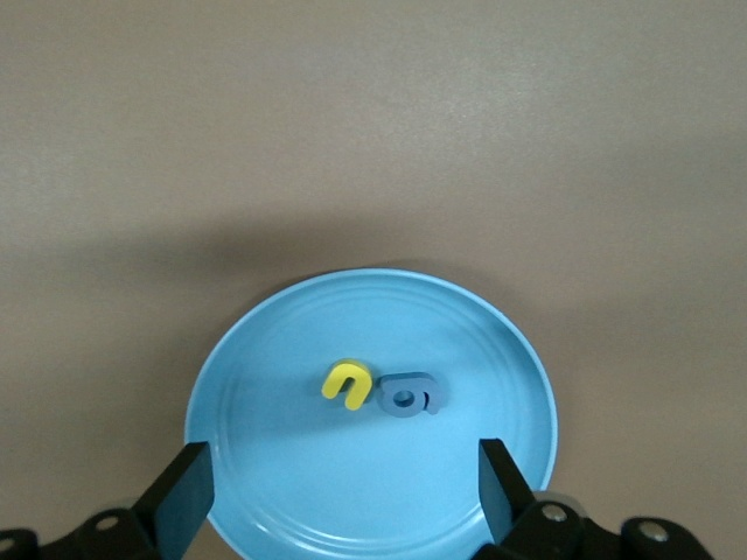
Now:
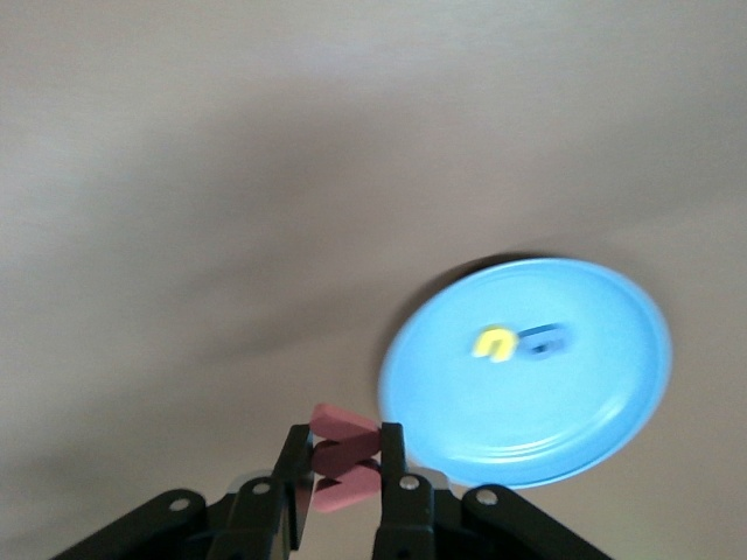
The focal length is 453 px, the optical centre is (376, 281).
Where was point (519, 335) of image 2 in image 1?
[380, 379]
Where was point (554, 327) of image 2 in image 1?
[425, 376]
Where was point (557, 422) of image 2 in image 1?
[414, 514]
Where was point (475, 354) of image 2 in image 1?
[322, 391]
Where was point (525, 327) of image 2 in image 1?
[389, 369]
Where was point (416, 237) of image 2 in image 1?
[272, 219]
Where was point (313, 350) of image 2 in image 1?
[116, 341]
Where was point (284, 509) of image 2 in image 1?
on the gripper
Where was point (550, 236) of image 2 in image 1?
[434, 256]
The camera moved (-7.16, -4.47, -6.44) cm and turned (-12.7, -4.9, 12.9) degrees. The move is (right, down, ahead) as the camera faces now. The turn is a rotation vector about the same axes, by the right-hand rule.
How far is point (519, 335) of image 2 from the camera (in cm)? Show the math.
Same point in image 1: (380, 379)
Lens distortion: small
With the camera's turn undone = (380, 379) rotated by (12.7, 4.9, -12.9) degrees = (428, 271)
Disparity in x = 428 - 519 = -91 px
Pixels from centre = 428 - 376 = 52 px
Depth = (focal length * move right - pixels from centre * move ahead) / disparity = (453 * (-7.16) - 52 * (-6.44)) / (-91) = (-3243.48 - (-334.88)) / (-91) = -2908.6 / (-91) = 32.0 cm
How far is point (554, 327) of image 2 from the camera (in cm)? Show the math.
Same point in image 1: (425, 376)
Lens distortion: small
With the camera's turn undone = (425, 376) rotated by (12.7, 4.9, -12.9) degrees = (472, 258)
Disparity in x = 472 - 554 = -82 px
Pixels from centre = 472 - 376 = 96 px
Depth = (focal length * move right - pixels from centre * move ahead) / disparity = (453 * (-7.16) - 96 * (-6.44)) / (-82) = (-3243.48 - (-618.24)) / (-82) = -2625.24 / (-82) = 32.0 cm
